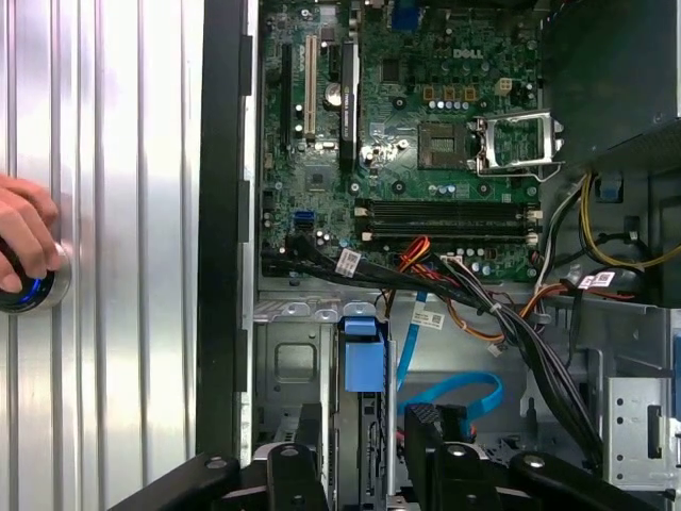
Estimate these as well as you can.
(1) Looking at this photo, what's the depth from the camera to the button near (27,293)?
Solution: It's about 13.8 inches away.
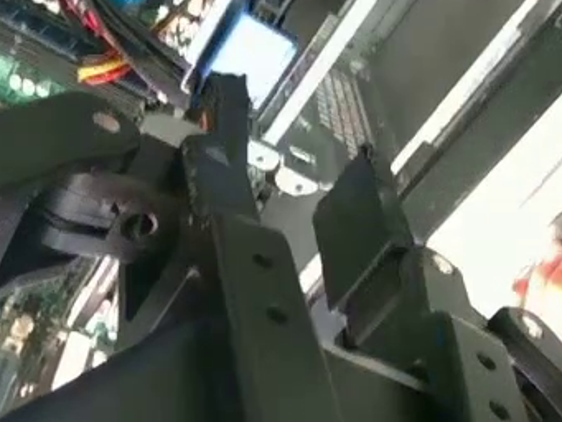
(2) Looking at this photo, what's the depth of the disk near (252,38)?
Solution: It's about 8.2 inches away.
